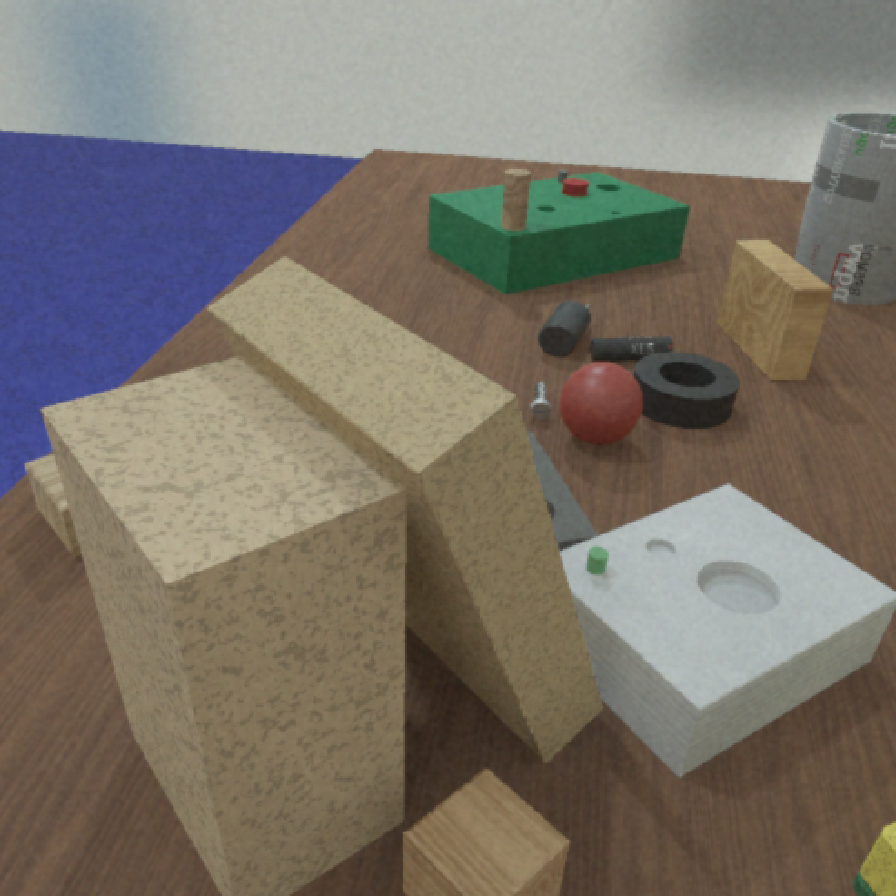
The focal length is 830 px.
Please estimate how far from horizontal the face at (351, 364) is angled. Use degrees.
About 22°
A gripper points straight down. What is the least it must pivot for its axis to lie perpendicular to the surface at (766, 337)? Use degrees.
About 90°
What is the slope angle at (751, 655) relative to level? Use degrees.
About 0°
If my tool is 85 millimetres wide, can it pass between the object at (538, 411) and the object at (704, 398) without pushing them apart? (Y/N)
N
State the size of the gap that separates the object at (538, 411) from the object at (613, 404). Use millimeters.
About 11 millimetres
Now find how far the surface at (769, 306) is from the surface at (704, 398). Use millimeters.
About 104 millimetres
